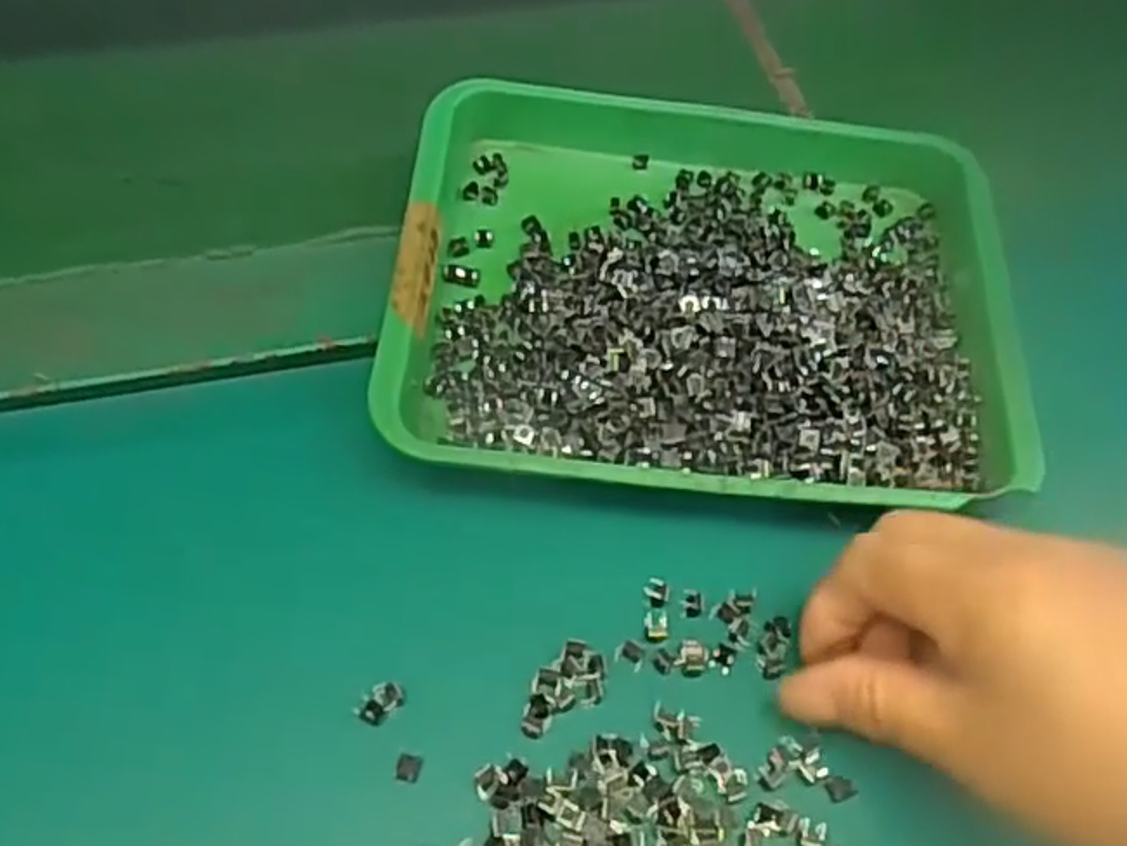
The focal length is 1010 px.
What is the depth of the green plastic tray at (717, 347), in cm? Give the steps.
Edges: (374, 351), (1040, 432)
True size: about 24.2 cm
Size in pixels = sqrt((1040 - 374)^2 + (432 - 351)^2) = 671 px
Depth = focal length * true size / size in pixels = 1010 * 24.2 / 671 = 36.4 cm
